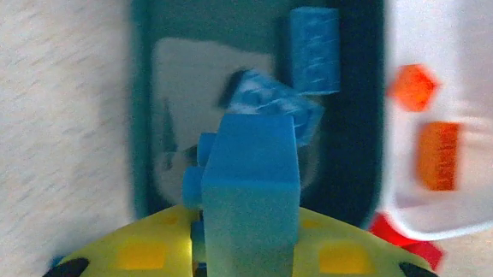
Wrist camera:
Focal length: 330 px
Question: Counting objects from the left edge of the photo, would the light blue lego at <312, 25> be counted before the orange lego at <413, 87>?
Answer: yes

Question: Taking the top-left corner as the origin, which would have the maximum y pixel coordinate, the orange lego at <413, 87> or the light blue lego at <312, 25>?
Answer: the orange lego

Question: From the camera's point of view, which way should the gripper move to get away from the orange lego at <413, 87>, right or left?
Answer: left

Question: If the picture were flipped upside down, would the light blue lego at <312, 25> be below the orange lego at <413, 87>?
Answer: yes

